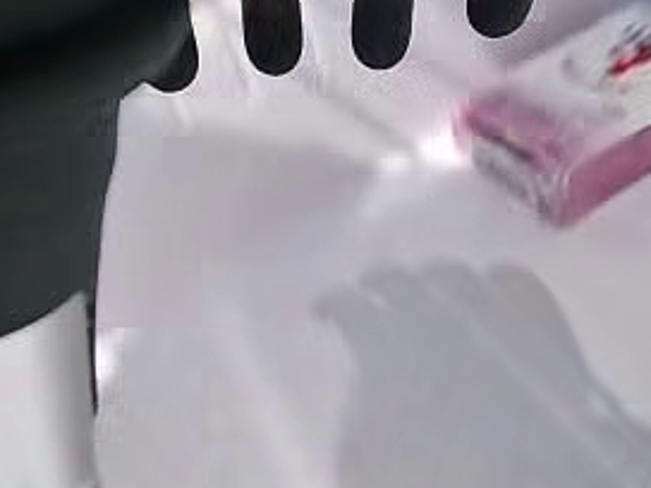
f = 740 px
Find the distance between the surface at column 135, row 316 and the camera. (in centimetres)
approx. 27.7 centimetres
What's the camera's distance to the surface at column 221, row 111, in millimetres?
approx. 287 millimetres
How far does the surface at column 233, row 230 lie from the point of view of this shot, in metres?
approx. 0.291 metres
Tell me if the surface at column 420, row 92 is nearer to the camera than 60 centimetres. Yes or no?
yes
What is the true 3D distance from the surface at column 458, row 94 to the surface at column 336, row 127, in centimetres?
approx. 5.4 centimetres
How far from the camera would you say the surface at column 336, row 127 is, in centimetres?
approx. 29.7 centimetres
